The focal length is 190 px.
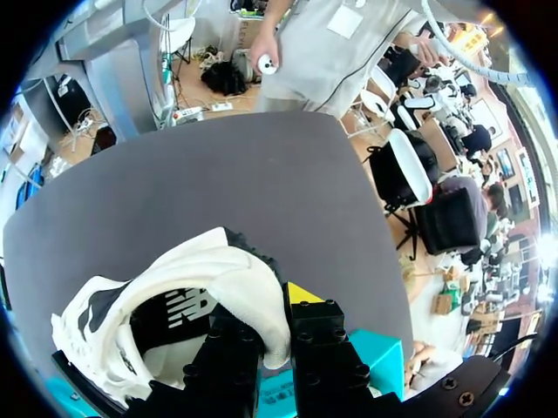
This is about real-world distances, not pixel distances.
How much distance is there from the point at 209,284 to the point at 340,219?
0.42m

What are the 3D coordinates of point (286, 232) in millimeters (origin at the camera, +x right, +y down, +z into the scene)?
(20, 42, 397)

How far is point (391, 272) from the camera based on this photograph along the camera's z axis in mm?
457

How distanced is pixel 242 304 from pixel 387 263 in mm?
527

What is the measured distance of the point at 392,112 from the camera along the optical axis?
201.6 cm

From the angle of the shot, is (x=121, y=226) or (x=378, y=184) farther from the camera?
(x=378, y=184)

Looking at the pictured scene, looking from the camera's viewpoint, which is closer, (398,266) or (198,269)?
(198,269)

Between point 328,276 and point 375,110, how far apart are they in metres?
1.68

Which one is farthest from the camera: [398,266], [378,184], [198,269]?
[378,184]

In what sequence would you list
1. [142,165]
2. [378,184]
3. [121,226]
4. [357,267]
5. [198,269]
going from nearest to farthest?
[198,269], [121,226], [142,165], [357,267], [378,184]

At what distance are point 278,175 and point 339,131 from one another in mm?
307

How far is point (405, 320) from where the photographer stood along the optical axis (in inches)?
16.91

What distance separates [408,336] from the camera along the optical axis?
416mm

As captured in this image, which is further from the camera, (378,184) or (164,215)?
(378,184)

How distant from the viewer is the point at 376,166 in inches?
40.09

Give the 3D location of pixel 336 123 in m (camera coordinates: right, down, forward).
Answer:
(0.208, -0.315, 0.566)

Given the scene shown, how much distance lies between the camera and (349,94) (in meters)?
0.54

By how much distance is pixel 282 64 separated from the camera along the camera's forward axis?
45.2 centimetres

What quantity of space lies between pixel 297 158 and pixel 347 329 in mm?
461

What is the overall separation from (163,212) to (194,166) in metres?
0.12

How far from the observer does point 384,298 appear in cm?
42.5

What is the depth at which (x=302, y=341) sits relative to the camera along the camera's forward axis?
2.50 inches

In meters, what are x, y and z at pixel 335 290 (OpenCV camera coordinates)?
(0.136, 0.180, 0.391)
